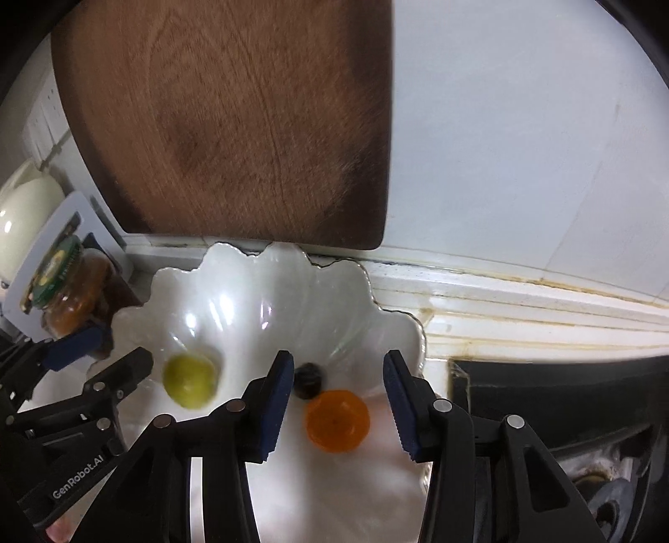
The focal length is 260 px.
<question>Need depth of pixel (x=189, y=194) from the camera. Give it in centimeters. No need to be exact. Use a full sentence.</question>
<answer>Pixel (x=189, y=194) is at a depth of 15cm.</answer>
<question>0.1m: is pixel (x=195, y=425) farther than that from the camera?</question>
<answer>no</answer>
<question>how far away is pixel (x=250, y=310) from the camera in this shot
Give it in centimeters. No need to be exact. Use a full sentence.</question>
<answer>The distance from the camera to pixel (x=250, y=310) is 22cm.</answer>
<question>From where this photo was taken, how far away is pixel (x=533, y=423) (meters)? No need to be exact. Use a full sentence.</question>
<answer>The camera sees pixel (x=533, y=423) at a depth of 0.15m.</answer>
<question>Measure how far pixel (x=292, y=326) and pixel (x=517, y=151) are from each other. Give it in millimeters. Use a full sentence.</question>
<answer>In the real scene, pixel (x=292, y=326) and pixel (x=517, y=151) are separated by 216mm, point to point.</answer>
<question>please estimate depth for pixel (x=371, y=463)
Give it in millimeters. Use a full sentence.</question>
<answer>The depth of pixel (x=371, y=463) is 147mm.</answer>
